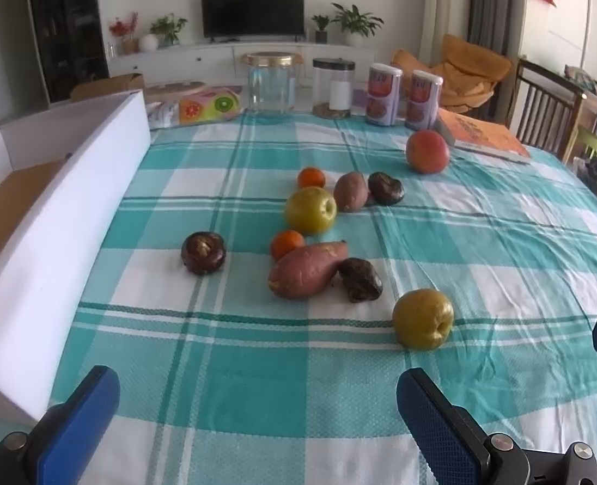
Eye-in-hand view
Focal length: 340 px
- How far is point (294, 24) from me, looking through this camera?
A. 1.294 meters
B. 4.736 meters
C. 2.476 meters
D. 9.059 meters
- C. 2.476 meters
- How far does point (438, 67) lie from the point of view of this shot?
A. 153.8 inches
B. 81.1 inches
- B. 81.1 inches
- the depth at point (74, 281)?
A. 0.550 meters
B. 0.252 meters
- B. 0.252 meters
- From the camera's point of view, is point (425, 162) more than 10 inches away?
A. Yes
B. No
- A. Yes
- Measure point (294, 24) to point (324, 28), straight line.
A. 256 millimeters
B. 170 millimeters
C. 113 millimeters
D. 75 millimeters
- A. 256 millimeters
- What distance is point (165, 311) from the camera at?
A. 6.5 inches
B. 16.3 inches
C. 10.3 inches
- C. 10.3 inches
